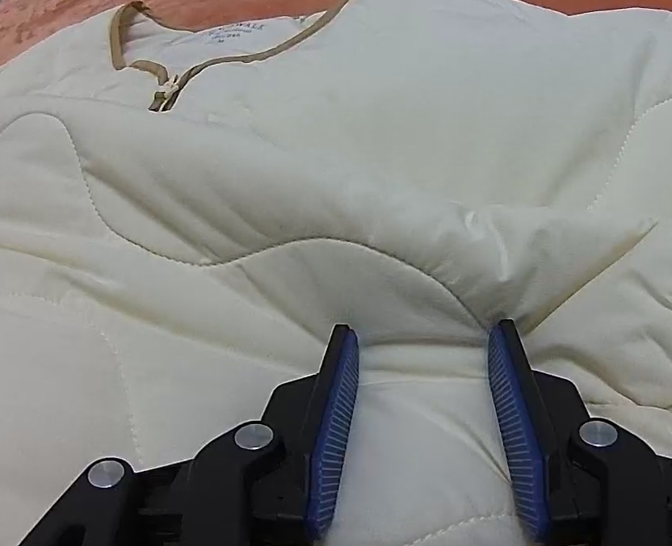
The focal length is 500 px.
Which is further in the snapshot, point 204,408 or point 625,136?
point 625,136

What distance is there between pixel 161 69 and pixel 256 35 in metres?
0.055

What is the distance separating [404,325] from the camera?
117 mm

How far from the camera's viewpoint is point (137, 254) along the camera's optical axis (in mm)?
131

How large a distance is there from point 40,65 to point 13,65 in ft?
0.112

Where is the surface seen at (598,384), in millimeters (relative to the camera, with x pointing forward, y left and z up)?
(96, -56, -26)

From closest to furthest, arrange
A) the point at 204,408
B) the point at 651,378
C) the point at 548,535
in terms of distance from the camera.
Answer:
the point at 548,535, the point at 651,378, the point at 204,408

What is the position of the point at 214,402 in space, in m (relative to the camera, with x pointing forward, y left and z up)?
(0.109, 0.028, -0.029)

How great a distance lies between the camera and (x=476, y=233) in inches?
4.43

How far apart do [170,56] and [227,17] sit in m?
0.080

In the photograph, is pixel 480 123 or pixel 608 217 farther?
pixel 480 123

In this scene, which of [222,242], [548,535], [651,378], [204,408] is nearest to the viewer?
[548,535]

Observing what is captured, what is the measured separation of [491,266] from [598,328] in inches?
1.12

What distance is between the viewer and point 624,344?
9.4 cm

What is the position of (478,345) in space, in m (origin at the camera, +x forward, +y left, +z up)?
(0.113, -0.033, -0.017)

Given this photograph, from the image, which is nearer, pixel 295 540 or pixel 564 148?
pixel 295 540

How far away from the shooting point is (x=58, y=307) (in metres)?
0.126

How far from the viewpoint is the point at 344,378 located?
100mm

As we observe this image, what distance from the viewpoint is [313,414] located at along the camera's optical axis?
0.086 meters

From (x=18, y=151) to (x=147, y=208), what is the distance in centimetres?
6.6

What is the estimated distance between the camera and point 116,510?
0.204 ft

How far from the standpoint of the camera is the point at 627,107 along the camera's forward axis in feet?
0.444

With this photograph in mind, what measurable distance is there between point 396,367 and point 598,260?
5.3 cm
